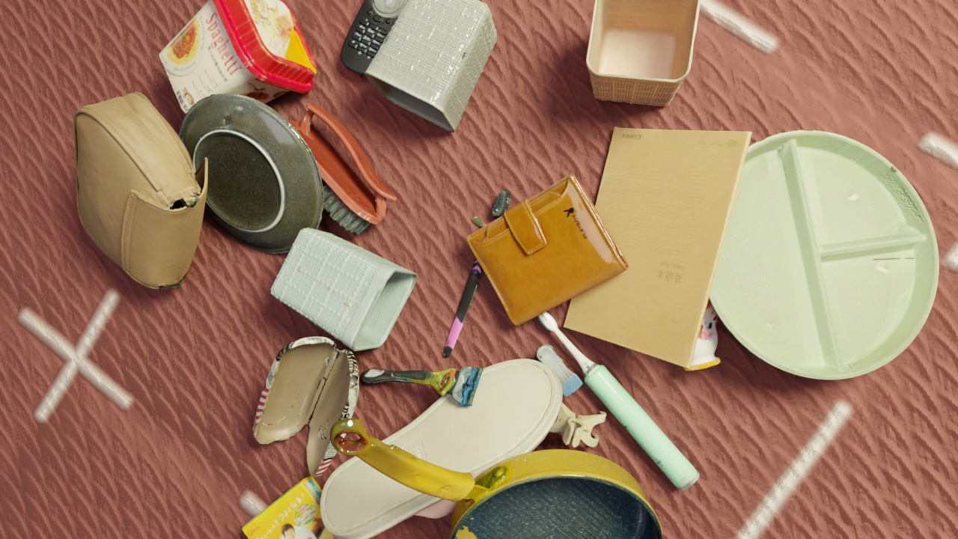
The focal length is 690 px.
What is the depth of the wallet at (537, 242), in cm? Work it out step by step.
Edges: (490, 283), (602, 221)
Actual size ≈ 12.5 cm
Size in the image = √((602 - 490)² + (283 - 221)²) = 128 px
Depth = focal length × actual size / size in the image = 690 × 12.5 / 128 = 67.4 cm
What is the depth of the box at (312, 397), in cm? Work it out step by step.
Edges: (315, 336), (266, 444)
Actual size ≈ 11.9 cm
Size in the image = √((315 - 266)² + (444 - 336)²) = 119 px
Depth = focal length × actual size / size in the image = 690 × 11.9 / 119 = 69.0 cm
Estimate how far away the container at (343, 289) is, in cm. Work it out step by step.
Edges: (284, 259), (398, 317)
Actual size ≈ 13.2 cm
Size in the image = √((398 - 284)² + (317 - 259)²) = 128 px
Depth = focal length × actual size / size in the image = 690 × 13.2 / 128 = 71.2 cm
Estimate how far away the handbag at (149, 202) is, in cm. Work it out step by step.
Edges: (140, 93), (140, 284)
Actual size ≈ 19.7 cm
Size in the image = 284 - 93 = 191 px
Depth = focal length × actual size / size in the image = 690 × 19.7 / 191 = 71.2 cm
